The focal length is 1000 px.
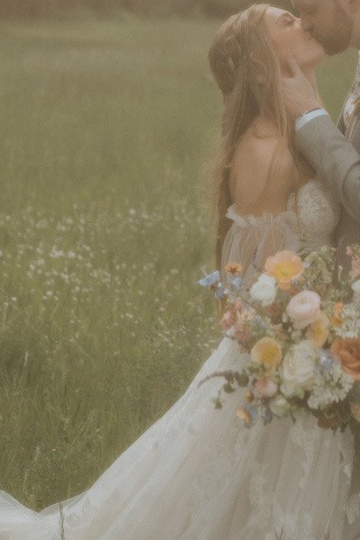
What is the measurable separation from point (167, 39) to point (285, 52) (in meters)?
34.4

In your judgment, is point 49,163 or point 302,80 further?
point 49,163

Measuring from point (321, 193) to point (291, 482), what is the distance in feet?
3.06

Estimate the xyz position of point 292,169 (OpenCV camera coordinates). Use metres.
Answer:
(0.37, -0.33, 3.28)

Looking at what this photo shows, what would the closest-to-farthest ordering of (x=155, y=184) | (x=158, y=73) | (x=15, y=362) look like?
1. (x=15, y=362)
2. (x=155, y=184)
3. (x=158, y=73)

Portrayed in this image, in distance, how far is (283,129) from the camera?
324 centimetres

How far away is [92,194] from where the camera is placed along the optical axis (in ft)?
32.3

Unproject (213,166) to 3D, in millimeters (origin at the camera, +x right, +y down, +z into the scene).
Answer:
(118, -369, 3592)

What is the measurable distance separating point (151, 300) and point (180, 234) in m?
1.62

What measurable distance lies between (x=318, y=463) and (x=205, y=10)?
61.1 meters

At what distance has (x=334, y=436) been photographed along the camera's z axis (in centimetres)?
320

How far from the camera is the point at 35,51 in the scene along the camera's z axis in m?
27.1

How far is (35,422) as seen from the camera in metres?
5.19

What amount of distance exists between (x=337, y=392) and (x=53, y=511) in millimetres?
1863

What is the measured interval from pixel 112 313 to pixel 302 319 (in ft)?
13.2

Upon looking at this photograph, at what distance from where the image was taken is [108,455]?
4.89 metres

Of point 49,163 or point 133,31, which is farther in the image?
point 133,31

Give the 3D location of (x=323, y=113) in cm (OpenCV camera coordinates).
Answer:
(44, -48, 303)

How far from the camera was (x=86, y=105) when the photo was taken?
52.1 feet

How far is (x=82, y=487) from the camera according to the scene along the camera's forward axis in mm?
4598

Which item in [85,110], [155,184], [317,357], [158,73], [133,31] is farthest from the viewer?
[133,31]

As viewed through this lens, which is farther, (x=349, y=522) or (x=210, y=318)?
(x=210, y=318)

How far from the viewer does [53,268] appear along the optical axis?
7.26m
